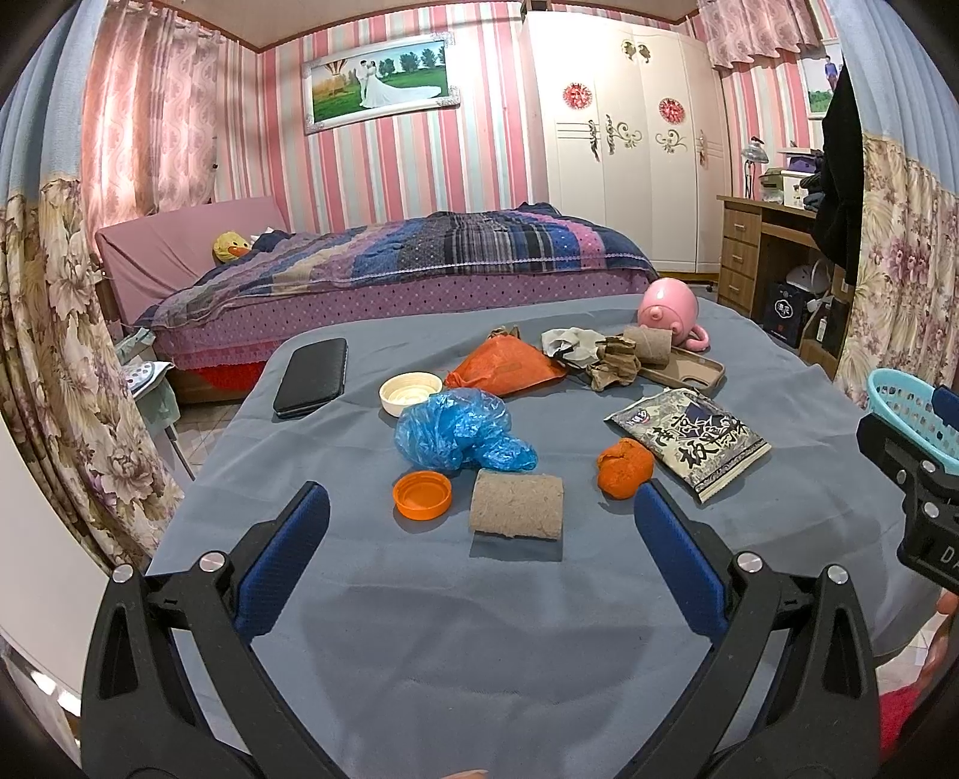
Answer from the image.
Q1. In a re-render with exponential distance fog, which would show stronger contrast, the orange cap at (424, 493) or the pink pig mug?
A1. the orange cap

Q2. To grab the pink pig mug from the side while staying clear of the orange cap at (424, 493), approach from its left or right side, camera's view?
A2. right

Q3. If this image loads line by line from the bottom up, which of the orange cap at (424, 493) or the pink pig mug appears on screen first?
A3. the orange cap

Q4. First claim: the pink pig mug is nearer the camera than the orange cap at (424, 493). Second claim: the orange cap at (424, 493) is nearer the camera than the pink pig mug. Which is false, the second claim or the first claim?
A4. the first claim

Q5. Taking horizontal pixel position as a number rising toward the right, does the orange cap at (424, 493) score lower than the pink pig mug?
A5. yes

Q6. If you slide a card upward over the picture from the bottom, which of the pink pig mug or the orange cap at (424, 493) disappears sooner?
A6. the orange cap

